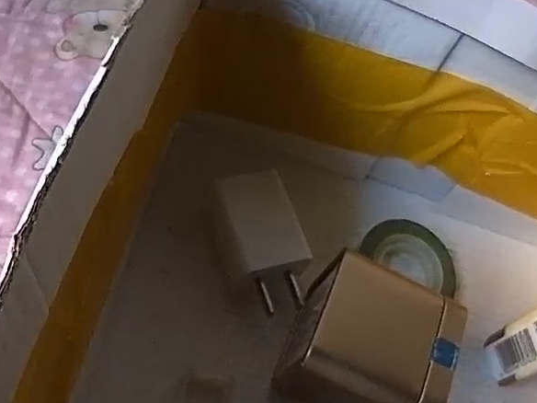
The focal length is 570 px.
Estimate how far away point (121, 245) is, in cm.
19.9
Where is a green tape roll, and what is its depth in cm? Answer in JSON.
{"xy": [408, 251], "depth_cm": 24.6}
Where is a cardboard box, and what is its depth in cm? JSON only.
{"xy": [454, 44], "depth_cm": 17.7}
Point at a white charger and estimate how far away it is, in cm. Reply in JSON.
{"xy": [266, 228], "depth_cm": 21.7}
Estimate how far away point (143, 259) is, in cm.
22.0
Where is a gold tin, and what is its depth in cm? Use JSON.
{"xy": [371, 348], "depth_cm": 18.1}
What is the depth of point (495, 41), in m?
0.169
